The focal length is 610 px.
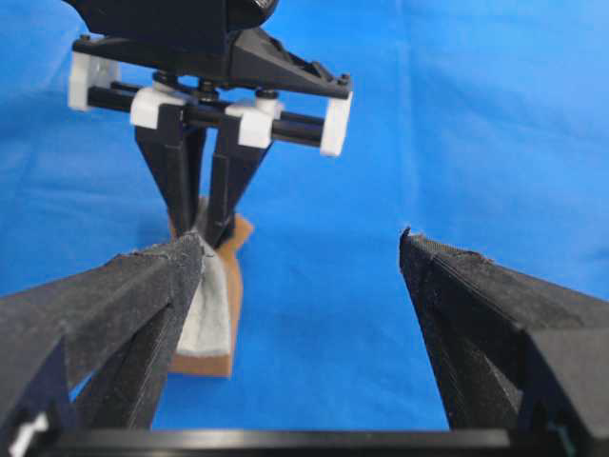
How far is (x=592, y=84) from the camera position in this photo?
0.460 m

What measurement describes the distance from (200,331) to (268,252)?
8.8cm

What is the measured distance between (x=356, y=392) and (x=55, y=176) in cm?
23.1

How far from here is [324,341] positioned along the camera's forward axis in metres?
0.334

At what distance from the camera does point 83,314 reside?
10.1 cm

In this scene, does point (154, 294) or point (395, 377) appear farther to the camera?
point (395, 377)

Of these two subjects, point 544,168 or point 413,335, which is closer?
point 413,335

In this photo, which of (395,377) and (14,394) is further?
(395,377)

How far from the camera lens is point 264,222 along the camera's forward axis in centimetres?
37.6

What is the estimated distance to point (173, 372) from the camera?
0.322m

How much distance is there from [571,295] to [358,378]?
228 millimetres

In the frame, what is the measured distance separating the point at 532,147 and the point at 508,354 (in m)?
0.357

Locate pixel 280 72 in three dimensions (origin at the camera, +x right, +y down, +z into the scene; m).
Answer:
(-0.006, -0.063, 0.251)

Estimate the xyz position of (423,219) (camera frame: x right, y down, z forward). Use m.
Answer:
(0.082, -0.003, 0.382)

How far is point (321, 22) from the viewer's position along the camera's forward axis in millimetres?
480

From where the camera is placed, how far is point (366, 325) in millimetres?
341

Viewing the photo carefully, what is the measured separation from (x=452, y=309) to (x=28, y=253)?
29.8cm

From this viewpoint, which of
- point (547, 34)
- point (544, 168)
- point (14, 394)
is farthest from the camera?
point (547, 34)

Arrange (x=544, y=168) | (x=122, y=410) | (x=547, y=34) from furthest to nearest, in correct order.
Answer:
(x=547, y=34) > (x=544, y=168) > (x=122, y=410)

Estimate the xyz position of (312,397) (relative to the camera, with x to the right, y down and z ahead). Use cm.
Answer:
(1.0, 9.1, 31.7)

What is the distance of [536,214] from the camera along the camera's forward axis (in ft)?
1.272

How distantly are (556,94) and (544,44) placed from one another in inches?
2.23

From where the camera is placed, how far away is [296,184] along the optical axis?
0.393 m
